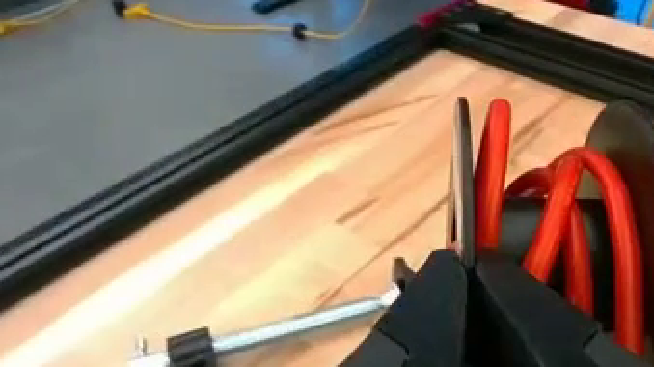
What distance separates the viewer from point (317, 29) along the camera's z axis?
274.0 centimetres

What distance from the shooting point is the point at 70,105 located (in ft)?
7.66

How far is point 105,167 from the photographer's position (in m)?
2.00

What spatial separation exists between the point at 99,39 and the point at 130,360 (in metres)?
2.69

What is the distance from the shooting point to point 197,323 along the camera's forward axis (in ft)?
1.21

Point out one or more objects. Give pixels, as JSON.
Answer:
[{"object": "thin dark plate", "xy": [462, 196]}, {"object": "red cord", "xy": [554, 219]}]

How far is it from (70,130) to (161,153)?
37.4 cm

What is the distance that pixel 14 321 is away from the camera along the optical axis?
38.1 centimetres

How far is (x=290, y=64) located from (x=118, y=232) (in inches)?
83.08

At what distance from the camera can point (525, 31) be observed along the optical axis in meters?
0.61

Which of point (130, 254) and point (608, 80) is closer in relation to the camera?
point (130, 254)

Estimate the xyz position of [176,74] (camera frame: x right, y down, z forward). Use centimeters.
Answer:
(-57.2, -42.2, 247.3)

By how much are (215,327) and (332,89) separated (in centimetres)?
25.9

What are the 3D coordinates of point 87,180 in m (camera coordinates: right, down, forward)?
(-0.707, -0.010, 1.949)

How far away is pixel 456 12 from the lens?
2.118 ft

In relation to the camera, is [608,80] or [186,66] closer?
[608,80]

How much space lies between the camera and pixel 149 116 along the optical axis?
2226mm

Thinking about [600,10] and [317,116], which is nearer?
[317,116]
